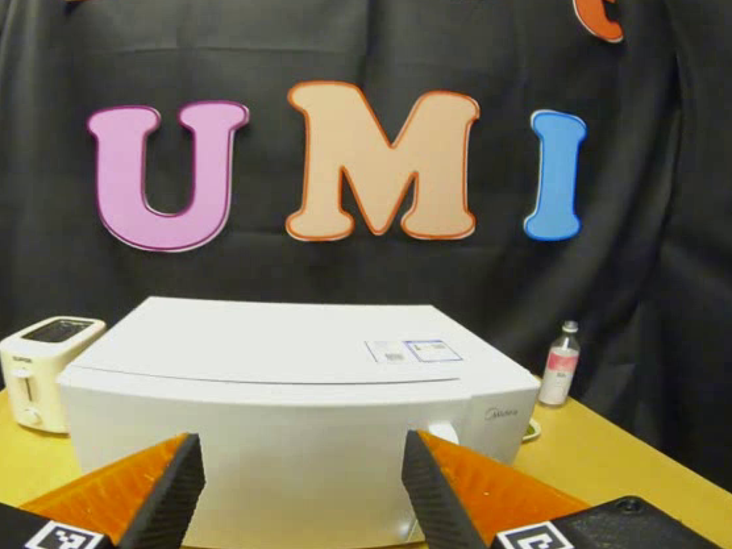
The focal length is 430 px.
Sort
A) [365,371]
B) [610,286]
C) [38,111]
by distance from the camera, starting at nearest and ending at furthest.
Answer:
1. [365,371]
2. [38,111]
3. [610,286]

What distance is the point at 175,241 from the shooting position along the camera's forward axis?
65.3cm

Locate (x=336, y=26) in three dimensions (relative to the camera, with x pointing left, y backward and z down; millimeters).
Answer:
(37, -647, -513)

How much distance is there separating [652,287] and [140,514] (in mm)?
1027

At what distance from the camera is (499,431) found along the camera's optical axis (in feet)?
0.984

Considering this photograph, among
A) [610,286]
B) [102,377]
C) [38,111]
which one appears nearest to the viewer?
[102,377]

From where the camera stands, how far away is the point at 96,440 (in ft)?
0.824

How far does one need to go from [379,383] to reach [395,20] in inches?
29.09

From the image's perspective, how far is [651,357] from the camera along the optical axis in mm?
809

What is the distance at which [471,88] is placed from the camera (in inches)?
28.30

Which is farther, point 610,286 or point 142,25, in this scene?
point 610,286

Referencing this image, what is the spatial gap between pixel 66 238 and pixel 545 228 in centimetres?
89.7

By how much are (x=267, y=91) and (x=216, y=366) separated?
0.551 meters

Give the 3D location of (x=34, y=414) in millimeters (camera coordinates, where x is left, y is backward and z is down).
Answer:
(433, -408, 226)

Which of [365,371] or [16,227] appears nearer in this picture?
[365,371]

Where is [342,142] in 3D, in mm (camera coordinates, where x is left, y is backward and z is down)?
(34, -674, -250)

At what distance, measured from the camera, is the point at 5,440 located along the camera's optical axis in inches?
14.89

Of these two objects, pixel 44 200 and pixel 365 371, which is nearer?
pixel 365 371

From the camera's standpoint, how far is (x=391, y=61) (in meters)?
0.679

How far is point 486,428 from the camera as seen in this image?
11.70 inches

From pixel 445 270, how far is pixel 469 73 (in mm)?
436

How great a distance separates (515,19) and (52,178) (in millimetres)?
1011

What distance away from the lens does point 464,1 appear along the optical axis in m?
0.693
